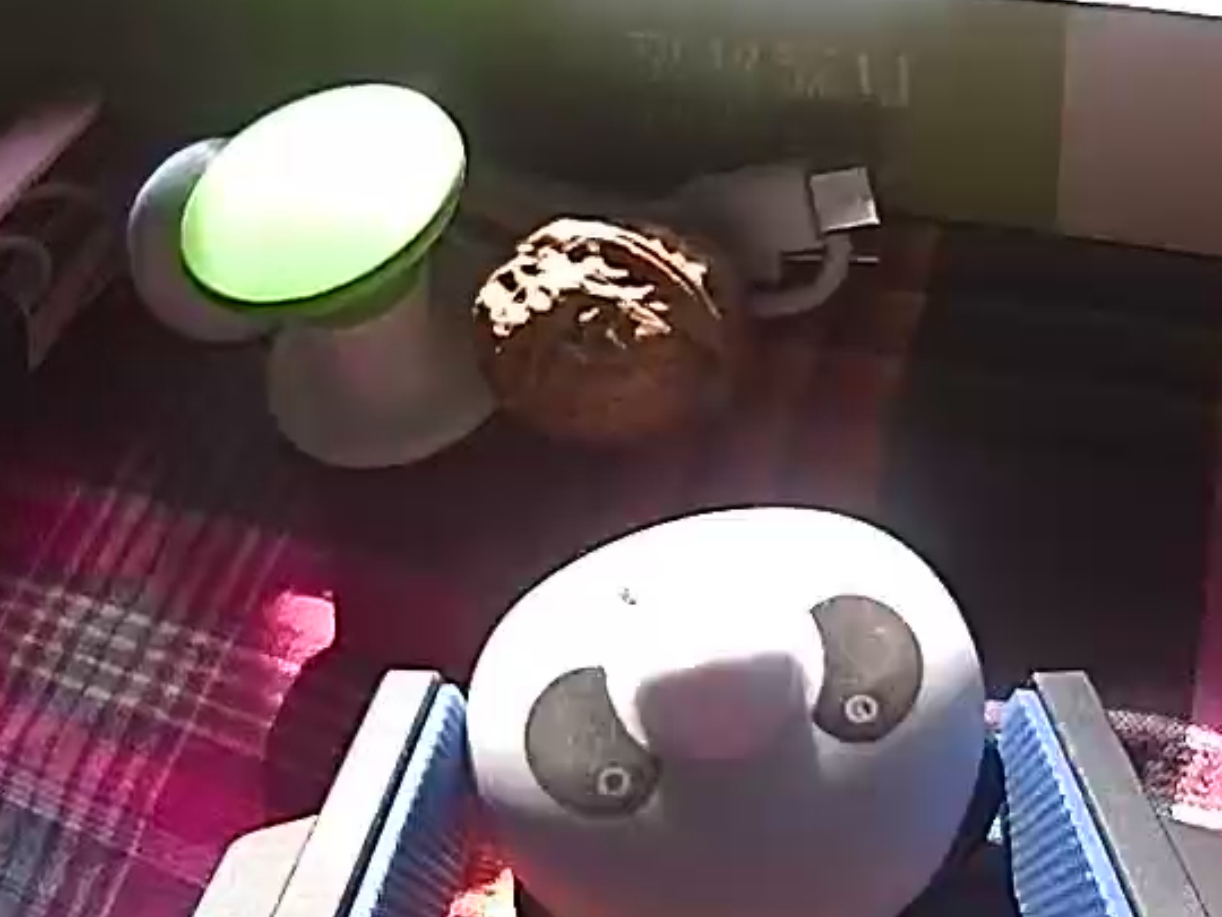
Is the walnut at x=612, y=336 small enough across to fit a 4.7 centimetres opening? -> yes
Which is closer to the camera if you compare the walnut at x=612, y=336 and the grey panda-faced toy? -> the grey panda-faced toy
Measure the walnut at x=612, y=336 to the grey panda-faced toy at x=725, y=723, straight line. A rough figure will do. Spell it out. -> five centimetres
